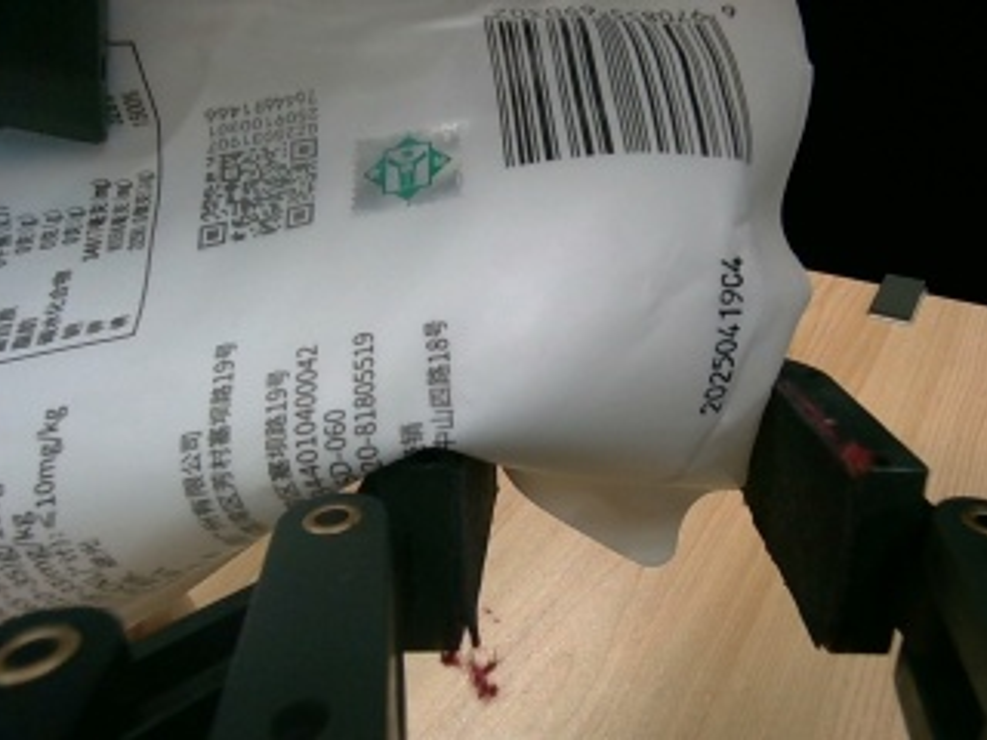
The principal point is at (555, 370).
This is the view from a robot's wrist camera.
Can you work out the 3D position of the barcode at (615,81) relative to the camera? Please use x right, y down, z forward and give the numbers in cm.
(0.7, -3.3, 7.7)
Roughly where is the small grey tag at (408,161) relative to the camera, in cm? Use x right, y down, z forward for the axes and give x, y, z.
(-1.7, -2.4, 7.7)
